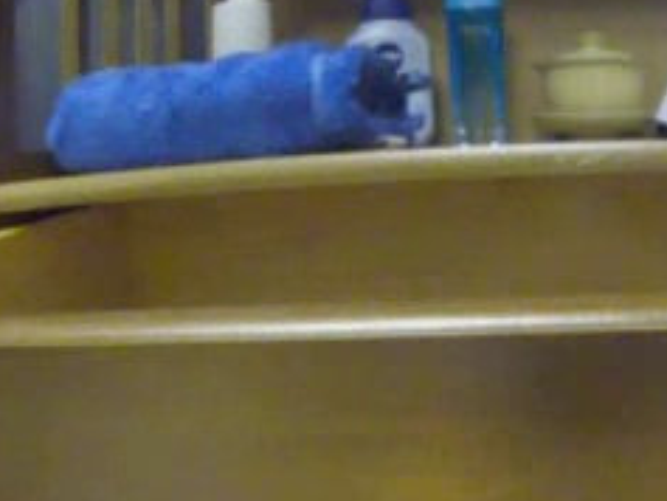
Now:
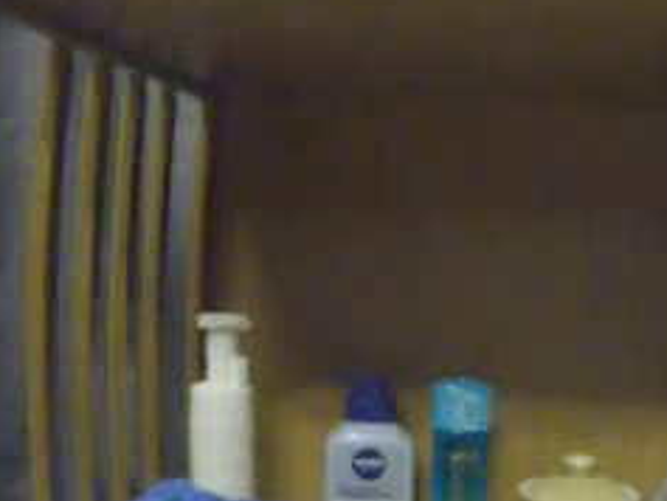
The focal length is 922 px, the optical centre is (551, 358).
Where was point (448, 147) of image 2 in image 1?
out of view
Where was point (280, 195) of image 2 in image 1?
out of view
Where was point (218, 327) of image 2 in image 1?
out of view
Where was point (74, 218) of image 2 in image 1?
out of view
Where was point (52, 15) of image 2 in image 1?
out of view
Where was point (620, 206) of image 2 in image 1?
out of view
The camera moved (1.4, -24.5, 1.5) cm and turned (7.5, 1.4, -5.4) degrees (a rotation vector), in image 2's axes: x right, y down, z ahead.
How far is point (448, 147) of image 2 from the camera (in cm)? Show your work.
Same point in image 1: out of view, so can't triangulate
Estimated depth ≈ 65.9 cm
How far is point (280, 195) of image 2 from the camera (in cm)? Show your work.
Same point in image 1: out of view, so can't triangulate
Estimated depth ≈ 66.2 cm
